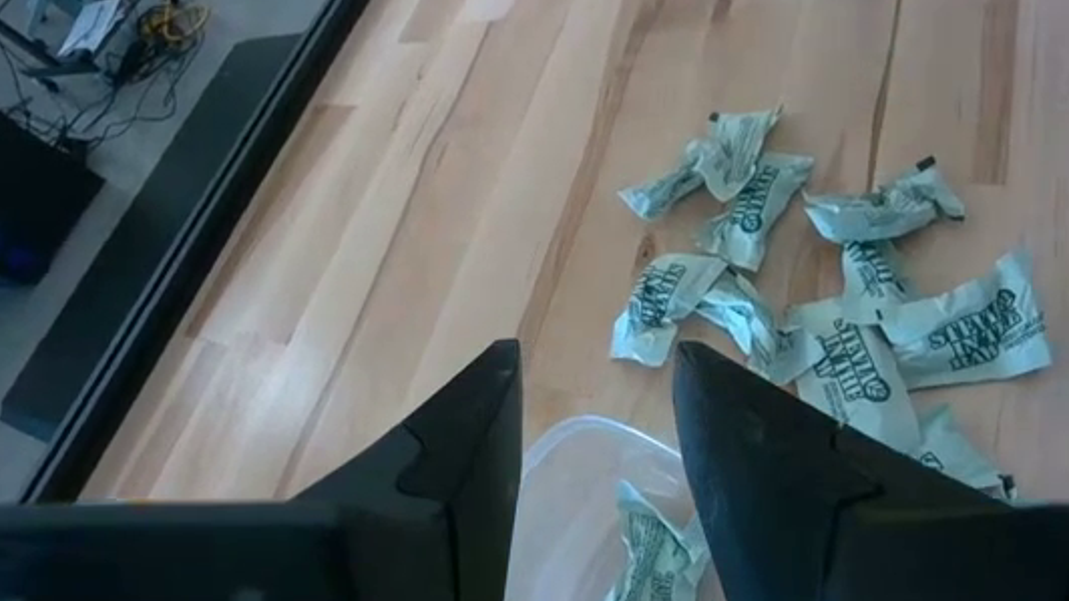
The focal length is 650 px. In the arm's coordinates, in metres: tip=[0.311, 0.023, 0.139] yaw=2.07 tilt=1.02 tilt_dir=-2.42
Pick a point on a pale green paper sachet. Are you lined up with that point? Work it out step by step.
Pale green paper sachet: pixel (969, 336)
Going straight down, the gripper lands at: (717, 546)
Offset right in the picture ≈ 0.090 m
Offset up in the picture ≈ 0.051 m
Picture right, in the arm's axes = (cos(yaw), sin(yaw)) = (cos(2.07), sin(2.07)) = (-0.479, 0.878)
Picture up, in the arm's axes = (-sin(yaw), cos(yaw)) = (-0.878, -0.479)
Move = offset right × picture right + offset up × picture up = 0.090 × (-0.479, 0.878) + 0.051 × (-0.878, -0.479) = (-0.088, 0.055) m
Goal = tip + move = (0.311, 0.023) + (-0.088, 0.055) = (0.223, 0.078) m
Length of the move = √((-0.088)² + 0.055²) = 0.104 m
Lined up (within 0.02 m)? 0.104 ≥ 0.02, so no
